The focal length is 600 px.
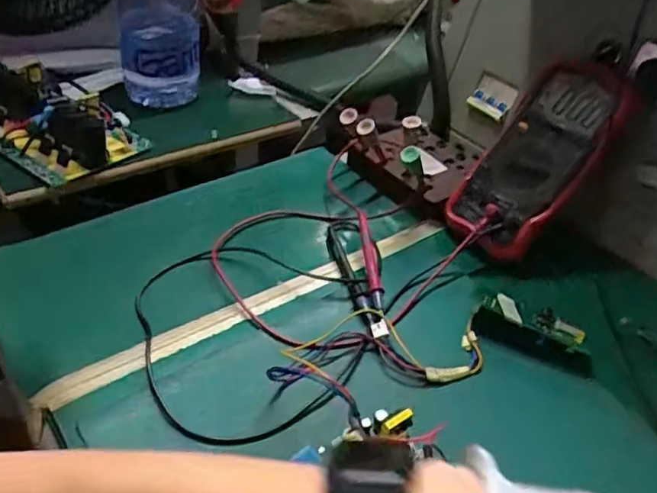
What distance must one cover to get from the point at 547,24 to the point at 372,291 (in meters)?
0.324

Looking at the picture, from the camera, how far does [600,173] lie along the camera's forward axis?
0.584 metres

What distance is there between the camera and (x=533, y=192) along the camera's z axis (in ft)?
1.914

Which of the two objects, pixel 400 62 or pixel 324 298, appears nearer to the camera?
pixel 324 298

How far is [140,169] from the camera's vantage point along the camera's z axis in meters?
0.714

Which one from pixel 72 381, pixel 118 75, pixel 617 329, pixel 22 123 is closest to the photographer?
pixel 72 381

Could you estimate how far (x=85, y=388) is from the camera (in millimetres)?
450

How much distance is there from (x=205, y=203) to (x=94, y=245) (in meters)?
0.118

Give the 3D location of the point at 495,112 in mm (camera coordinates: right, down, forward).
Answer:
(197, -158, 713)

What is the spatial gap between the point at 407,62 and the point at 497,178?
1.651 ft

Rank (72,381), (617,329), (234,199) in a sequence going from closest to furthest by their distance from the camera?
(72,381) → (617,329) → (234,199)

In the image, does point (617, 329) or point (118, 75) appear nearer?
point (617, 329)

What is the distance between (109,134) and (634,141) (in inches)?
23.44

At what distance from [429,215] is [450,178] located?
0.285 feet

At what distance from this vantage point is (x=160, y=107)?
83.7cm

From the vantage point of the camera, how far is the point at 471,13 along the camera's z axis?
2.288 ft

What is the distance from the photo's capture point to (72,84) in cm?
86.8

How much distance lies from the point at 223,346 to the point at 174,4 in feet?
1.630

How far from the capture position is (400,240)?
0.621 meters

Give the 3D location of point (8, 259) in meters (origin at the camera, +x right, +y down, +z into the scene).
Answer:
(-0.297, 0.012, 0.553)

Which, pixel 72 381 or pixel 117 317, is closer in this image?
pixel 72 381

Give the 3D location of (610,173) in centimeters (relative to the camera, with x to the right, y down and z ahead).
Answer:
(27.3, -7.0, 58.4)

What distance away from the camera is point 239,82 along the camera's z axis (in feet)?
2.888
